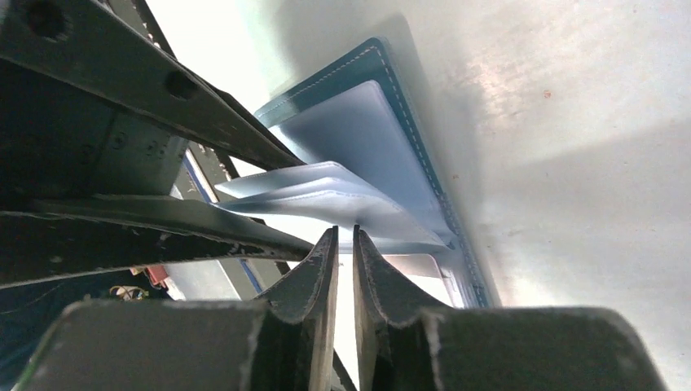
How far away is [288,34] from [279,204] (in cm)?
7.3

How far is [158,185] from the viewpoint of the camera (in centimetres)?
15.0

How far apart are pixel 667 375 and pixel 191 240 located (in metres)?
0.153

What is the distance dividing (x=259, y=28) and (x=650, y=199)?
0.522ft

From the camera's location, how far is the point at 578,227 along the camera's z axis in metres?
0.102

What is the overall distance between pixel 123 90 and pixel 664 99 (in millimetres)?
131

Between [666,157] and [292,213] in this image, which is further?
[292,213]

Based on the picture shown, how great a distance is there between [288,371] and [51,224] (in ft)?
0.269

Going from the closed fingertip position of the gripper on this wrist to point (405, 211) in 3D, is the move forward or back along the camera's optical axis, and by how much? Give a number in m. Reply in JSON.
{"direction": "back", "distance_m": 0.018}

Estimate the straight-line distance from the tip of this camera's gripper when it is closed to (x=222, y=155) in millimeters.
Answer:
144

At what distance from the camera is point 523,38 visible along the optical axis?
0.297ft

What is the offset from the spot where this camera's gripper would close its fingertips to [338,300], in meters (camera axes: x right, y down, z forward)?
(-0.005, 0.050, 0.077)

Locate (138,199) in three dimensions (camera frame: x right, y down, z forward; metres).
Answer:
(-0.073, 0.001, 0.122)

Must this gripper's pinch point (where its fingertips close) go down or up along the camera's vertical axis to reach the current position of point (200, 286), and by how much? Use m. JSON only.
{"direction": "down", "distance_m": 0.107}

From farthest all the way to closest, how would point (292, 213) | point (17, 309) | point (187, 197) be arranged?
point (17, 309)
point (187, 197)
point (292, 213)

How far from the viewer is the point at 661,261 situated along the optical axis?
91 mm

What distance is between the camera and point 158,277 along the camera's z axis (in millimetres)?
610

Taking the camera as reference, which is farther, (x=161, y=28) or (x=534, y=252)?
(x=161, y=28)

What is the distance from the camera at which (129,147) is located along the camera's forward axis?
0.126 m

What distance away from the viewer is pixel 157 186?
0.150 m

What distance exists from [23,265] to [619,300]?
164 millimetres

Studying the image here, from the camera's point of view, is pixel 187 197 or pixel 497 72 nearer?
pixel 497 72

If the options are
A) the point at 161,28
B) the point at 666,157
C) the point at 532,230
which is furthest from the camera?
the point at 161,28

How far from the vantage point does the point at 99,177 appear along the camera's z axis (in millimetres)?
117

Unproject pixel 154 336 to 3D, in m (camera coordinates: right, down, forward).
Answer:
(-0.018, 0.013, 0.031)

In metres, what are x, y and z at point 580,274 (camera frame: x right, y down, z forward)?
(0.072, 0.025, 0.108)

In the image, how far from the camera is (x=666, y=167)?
0.082 meters
